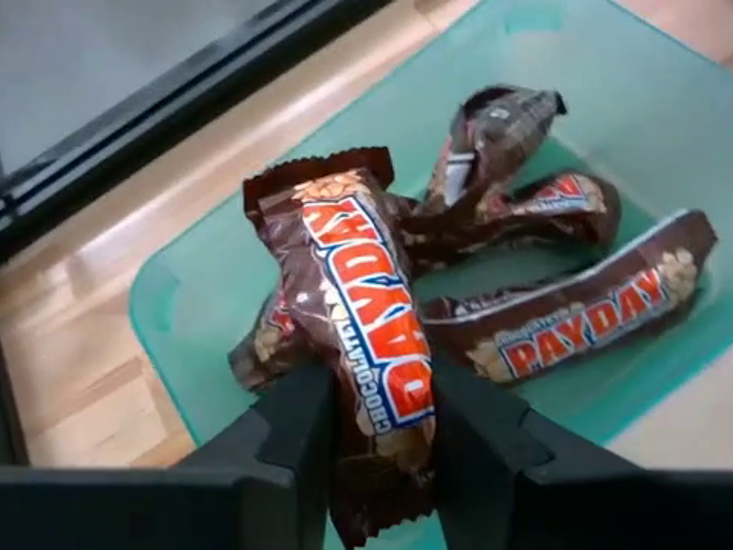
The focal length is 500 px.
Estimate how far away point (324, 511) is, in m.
0.089
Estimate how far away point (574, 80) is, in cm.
22.5
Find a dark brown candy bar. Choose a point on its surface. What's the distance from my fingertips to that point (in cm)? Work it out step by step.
Where the fingertips would meet: pixel (375, 366), depth ≈ 11.0 cm
Dark brown candy bar: pixel (519, 330), depth ≈ 15.9 cm
Forward = object depth - fingertip depth = 15.9 - 11.0 = 4.9 cm
Right of the fingertips ≈ 5.1 cm
Down from the fingertips ≈ -0.3 cm
Straight-line distance = √(forward² + right² + down²) = √(4.9² + 5.1² + (-0.3)²) = 7.1 cm
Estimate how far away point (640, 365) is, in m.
0.177
